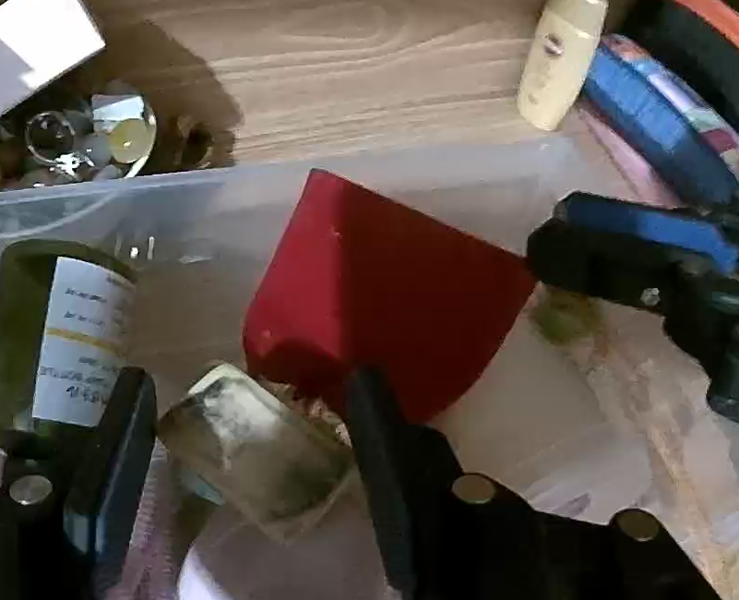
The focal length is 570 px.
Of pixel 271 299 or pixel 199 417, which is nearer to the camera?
pixel 199 417

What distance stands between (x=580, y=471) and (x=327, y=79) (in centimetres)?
24.7

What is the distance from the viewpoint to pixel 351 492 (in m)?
0.12

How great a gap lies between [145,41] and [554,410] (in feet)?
0.76

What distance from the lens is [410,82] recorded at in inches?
13.11

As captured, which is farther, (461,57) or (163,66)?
(461,57)

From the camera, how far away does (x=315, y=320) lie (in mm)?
168

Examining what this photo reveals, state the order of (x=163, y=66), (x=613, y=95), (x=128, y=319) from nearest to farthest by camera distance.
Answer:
(x=128, y=319), (x=163, y=66), (x=613, y=95)

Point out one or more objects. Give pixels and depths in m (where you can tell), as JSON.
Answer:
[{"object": "cream bottle", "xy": [560, 58], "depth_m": 0.322}, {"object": "desk", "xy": [394, 104], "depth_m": 0.339}, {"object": "dark green bottle", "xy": [34, 344], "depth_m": 0.118}, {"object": "clear bin", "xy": [71, 215]}, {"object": "small jar", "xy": [256, 455], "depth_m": 0.119}, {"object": "red block", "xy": [375, 289], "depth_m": 0.164}]

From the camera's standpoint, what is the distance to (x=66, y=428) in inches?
4.55

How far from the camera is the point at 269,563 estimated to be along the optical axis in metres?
0.11

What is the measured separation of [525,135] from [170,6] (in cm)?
23.7

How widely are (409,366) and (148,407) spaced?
0.252 feet

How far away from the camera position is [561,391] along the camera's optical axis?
0.15 meters

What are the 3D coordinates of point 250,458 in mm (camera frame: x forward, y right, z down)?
(119, -25, 35)

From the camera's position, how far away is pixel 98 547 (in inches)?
2.69

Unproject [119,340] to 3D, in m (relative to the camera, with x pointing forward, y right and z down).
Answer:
(0.135, -0.063, 0.011)

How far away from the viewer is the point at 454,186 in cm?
20.7
